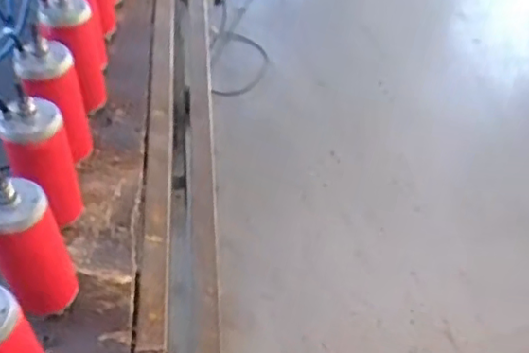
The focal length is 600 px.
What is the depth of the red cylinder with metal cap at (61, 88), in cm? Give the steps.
Edge pixels: (16, 42), (93, 148)
Physical size ≈ 18.8 cm
Size in pixels = √((93 - 16)² + (148 - 42)²) = 131 px
Distance from the camera = focal length · physical size / size in pixels = 600 · 18.8 / 131 = 86.1 cm
